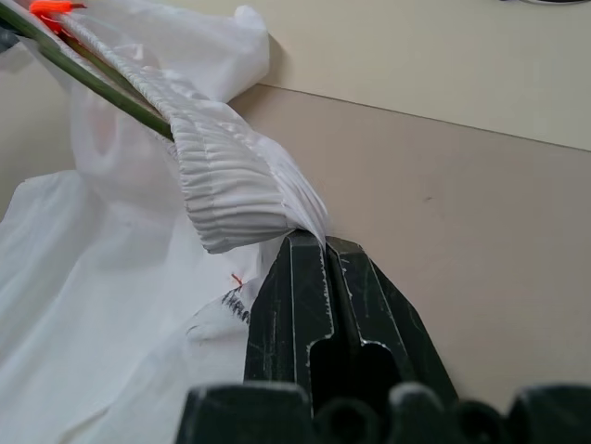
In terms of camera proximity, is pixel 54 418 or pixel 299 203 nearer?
pixel 299 203

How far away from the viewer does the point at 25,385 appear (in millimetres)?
216

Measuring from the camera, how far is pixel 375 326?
0.198 ft

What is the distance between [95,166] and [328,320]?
0.754 ft

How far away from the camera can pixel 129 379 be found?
0.177 m

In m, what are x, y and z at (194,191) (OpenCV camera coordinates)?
(-0.024, -0.007, 0.086)

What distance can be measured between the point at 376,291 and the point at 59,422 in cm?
19.8

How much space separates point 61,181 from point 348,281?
28.7 cm

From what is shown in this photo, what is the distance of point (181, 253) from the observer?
21.9 cm

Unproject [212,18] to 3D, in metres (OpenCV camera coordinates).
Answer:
(-0.063, -0.155, 0.277)

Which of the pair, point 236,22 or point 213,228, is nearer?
point 213,228

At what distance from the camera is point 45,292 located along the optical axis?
236 millimetres

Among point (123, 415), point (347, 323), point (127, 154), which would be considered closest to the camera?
point (347, 323)

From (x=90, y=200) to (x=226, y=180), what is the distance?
0.212 m

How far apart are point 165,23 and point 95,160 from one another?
0.357 feet

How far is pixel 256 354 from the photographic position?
0.059m

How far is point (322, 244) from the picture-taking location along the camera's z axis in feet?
0.258

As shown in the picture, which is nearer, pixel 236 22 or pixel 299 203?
pixel 299 203

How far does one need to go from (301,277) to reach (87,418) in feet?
0.561

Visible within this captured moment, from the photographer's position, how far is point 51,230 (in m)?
0.257

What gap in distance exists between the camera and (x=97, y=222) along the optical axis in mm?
251

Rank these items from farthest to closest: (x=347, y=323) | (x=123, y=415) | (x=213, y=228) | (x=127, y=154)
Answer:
(x=127, y=154) → (x=123, y=415) → (x=213, y=228) → (x=347, y=323)

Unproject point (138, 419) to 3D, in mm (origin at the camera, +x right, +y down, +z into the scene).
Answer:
(-70, 89, 162)
